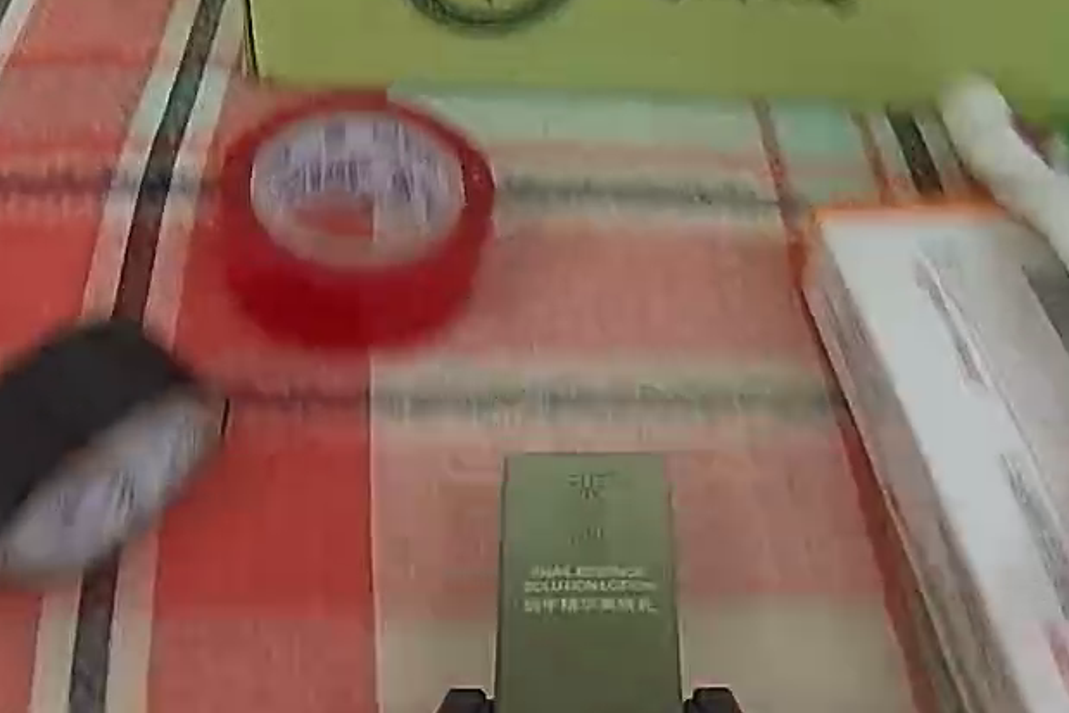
Q: The black-wrapped roll at (x=75, y=449) stays put; if you carried the small olive-green carton at (x=588, y=622) there, would you move it right or left across the image?
A: left
Q: To place the red tape roll at (x=360, y=216) at the black-wrapped roll at (x=75, y=449), would a person move it down or up in the picture?
A: down
Q: Moving the black-wrapped roll at (x=75, y=449) horizontally to reach the white box at (x=1024, y=484): right or left?
A: right
Q: If the small olive-green carton at (x=588, y=622) stays put, which way does the red tape roll at (x=360, y=216) go to reach it, right or left?
A: right
Q: In image coordinates, must the small olive-green carton at (x=588, y=622) move up or down to reach the red tape roll at (x=360, y=216)?
A: up
Q: To get to the red tape roll at (x=360, y=216), what vertical direction in the photo does the white box at (x=1024, y=484) need to move in?
A: up
Q: Does the red tape roll at (x=360, y=216) come in narrower than 1 inch?
A: no
